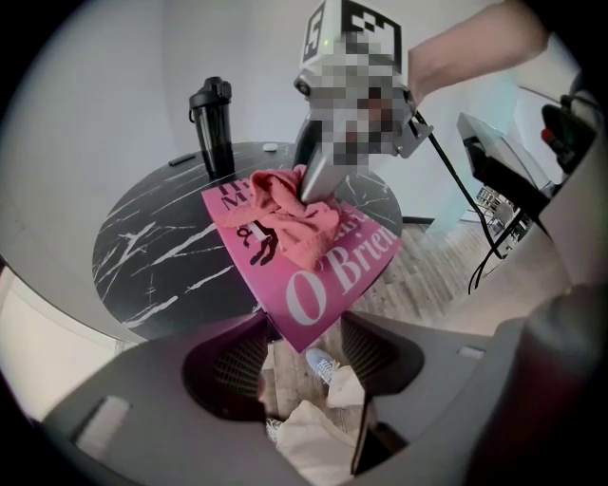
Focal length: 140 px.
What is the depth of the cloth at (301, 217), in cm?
11.7
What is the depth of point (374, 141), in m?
0.098
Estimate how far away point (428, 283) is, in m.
1.016
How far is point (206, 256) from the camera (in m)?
0.152
